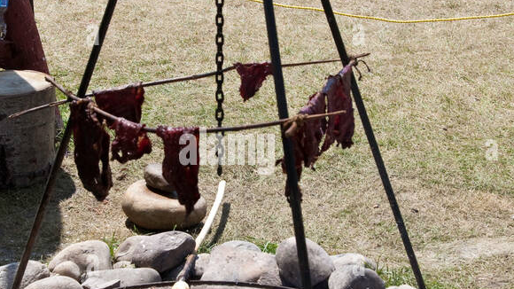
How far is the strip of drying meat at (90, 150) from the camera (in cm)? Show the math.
Edges: (86, 98), (99, 201)
Actual span ≈ 29.7 cm
Span in the image = sqrt((99 - 86)^2 + (201 - 98)^2) = 104 px
Focal length ≈ 990 px
Distance from the camera = focal length * actual span / span in the image = 990 * 29.7 / 104 = 282.7 cm
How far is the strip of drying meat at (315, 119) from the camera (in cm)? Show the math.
Edges: (354, 60), (299, 180)
Actual span ≈ 34.9 cm
Span in the image = sqrt((354 - 299)^2 + (180 - 60)^2) = 132 px
Distance from the camera = focal length * actual span / span in the image = 990 * 34.9 / 132 = 261.8 cm
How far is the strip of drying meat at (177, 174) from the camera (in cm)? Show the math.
Edges: (187, 127), (188, 213)
Actual span ≈ 24.0 cm
Span in the image = sqrt((188 - 187)^2 + (213 - 127)^2) = 86 px
Distance from the camera = focal length * actual span / span in the image = 990 * 24.0 / 86 = 276.3 cm
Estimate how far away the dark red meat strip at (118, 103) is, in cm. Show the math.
Edges: (92, 97), (144, 97)
Actual span ≈ 15.5 cm
Span in the image = 144 - 92 = 52 px
Distance from the camera = focal length * actual span / span in the image = 990 * 15.5 / 52 = 295.1 cm
